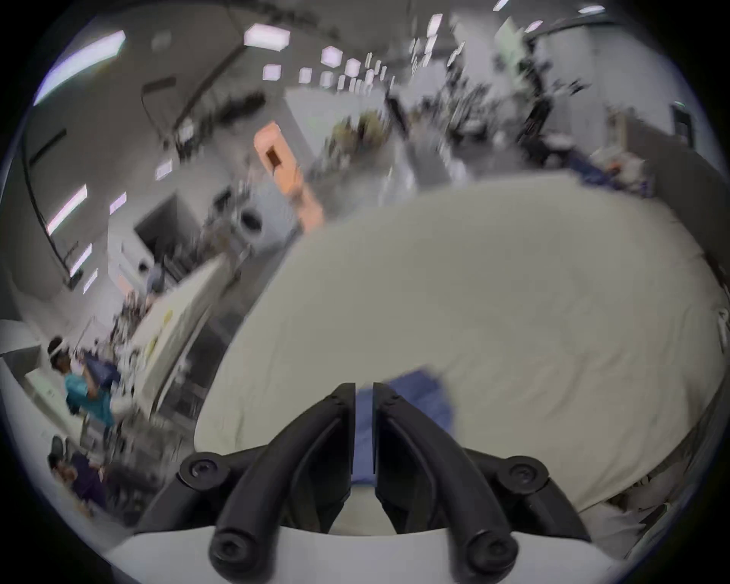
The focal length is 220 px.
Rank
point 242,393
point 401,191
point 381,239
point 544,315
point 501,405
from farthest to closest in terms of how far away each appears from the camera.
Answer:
point 401,191, point 381,239, point 242,393, point 544,315, point 501,405

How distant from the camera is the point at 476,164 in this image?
227.5cm

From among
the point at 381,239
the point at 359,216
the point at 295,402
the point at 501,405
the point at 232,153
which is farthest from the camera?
the point at 232,153

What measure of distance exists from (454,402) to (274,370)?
45.8 centimetres

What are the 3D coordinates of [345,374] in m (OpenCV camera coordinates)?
(-0.043, 0.180, 0.453)

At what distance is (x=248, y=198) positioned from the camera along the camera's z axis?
221.1 centimetres

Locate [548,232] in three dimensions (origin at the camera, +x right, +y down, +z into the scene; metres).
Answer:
(0.558, -0.185, 0.488)

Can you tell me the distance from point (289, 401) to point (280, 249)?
2430mm

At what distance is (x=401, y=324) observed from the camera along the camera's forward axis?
0.493 meters

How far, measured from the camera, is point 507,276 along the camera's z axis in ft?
1.493

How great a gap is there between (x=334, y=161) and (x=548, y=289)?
675.1 centimetres

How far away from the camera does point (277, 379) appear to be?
511 mm

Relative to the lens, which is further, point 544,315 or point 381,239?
point 381,239

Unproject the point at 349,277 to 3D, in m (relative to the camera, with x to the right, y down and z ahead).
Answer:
(-0.052, -0.050, 0.705)

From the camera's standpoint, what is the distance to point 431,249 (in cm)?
64.0

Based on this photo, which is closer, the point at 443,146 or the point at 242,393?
the point at 242,393

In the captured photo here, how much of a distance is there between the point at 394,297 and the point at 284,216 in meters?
2.681

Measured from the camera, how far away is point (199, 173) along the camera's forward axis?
4.542 m

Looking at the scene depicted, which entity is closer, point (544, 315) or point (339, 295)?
point (544, 315)

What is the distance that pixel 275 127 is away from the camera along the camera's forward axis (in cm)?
489.9

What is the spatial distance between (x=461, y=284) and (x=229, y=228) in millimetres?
3379

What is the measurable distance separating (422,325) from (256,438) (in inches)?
18.87

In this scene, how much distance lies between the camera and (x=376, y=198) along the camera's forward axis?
256.9 centimetres
